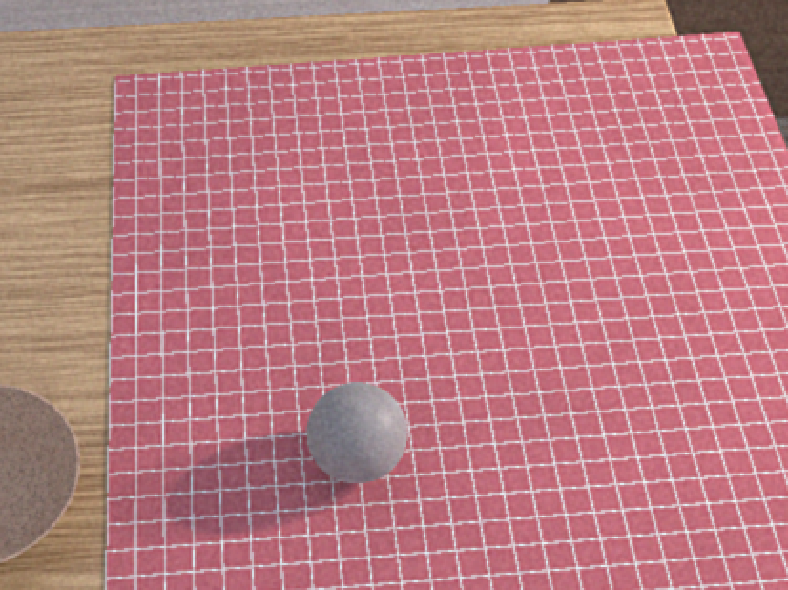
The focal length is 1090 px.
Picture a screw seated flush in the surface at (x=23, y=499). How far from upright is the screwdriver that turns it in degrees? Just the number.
0
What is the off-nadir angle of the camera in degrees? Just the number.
37
